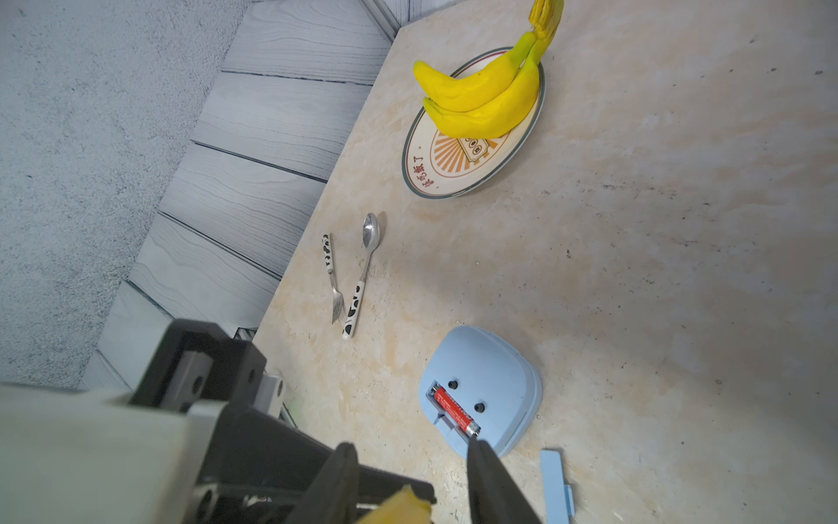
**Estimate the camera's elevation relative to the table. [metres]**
0.27

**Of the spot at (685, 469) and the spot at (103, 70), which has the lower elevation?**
spot at (685, 469)

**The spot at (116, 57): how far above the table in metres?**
0.32

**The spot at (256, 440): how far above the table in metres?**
0.22

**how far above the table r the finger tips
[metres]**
0.18

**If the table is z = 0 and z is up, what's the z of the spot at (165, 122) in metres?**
0.25

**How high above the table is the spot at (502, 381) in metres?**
0.04

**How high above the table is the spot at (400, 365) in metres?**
0.00

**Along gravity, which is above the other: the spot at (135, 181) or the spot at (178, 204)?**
spot at (135, 181)

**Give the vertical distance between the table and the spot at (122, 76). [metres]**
0.31

